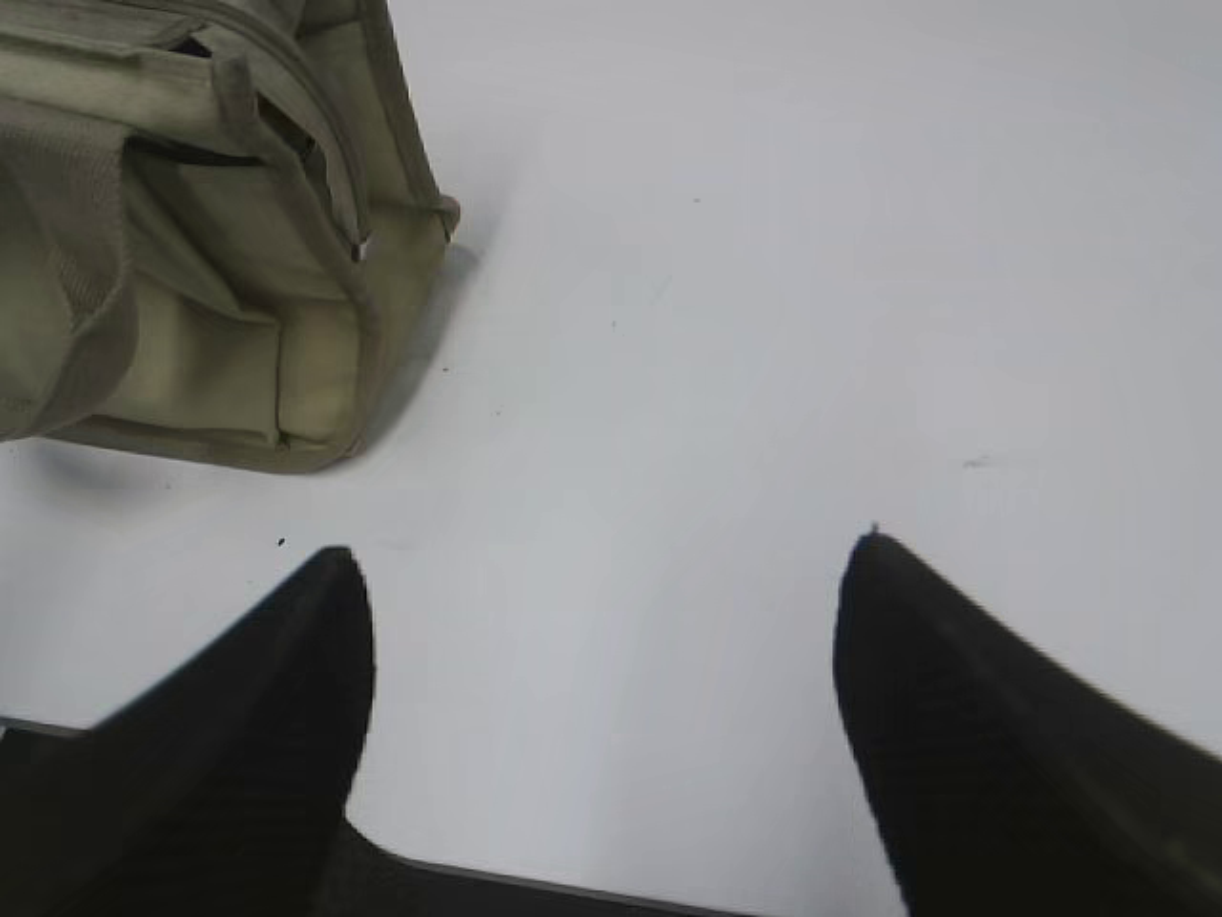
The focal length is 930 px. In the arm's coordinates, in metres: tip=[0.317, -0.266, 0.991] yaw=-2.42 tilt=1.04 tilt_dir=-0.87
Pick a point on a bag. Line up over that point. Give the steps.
Bag: pixel (226, 228)
Where the gripper would land: (576, 869)
Error right in the picture ~ -0.103 m
Error up in the picture ~ 0.154 m
Picture right, in the arm's axes = (cos(yaw), sin(yaw)) = (cos(-2.42), sin(-2.42)) = (-0.751, -0.661)
Picture up, in the arm's axes = (-sin(yaw), cos(yaw)) = (0.661, -0.751)
Move = error right * picture right + error up * picture up = -0.103 * (-0.751, -0.661) + 0.154 * (0.661, -0.751) = (0.179, -0.048) m
Goal = tip + move = (0.317, -0.266) + (0.179, -0.048) = (0.496, -0.314) m
Length of the move = sqrt(0.179**2 + (-0.048)**2) = 0.185 m
Lined up to begin with (within 0.02 m)? 0.185 >= 0.02, so no
